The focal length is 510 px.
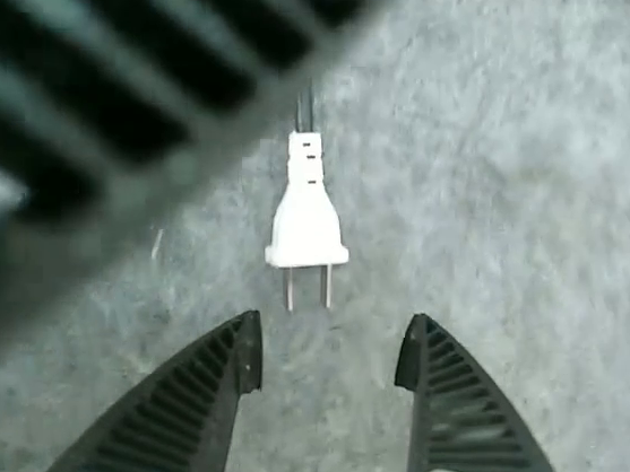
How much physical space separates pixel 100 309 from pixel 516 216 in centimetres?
13.5

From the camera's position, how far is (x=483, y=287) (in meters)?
0.175

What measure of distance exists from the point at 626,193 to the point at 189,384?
0.529ft

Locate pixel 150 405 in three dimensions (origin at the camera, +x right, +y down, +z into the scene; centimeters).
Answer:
(-3.0, 3.1, 9.3)

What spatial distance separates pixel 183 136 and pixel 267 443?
102 millimetres

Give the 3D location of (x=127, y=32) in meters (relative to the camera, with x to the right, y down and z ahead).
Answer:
(-0.049, -0.054, 0.136)

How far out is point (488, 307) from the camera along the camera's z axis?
176mm

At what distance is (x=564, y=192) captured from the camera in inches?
6.88

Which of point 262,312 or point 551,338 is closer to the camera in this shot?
point 262,312

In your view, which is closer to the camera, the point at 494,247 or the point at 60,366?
the point at 60,366

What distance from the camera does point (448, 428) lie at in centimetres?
9.2

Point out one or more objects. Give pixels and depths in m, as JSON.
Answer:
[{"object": "white two-prong plug", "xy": [307, 218], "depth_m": 0.148}]

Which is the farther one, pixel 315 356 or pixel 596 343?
pixel 596 343

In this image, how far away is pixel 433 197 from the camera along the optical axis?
165 mm

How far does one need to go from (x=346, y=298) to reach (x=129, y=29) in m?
0.099

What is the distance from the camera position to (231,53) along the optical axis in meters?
0.143

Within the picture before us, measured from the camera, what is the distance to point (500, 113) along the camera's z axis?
165 mm

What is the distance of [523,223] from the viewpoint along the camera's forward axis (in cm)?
17.3
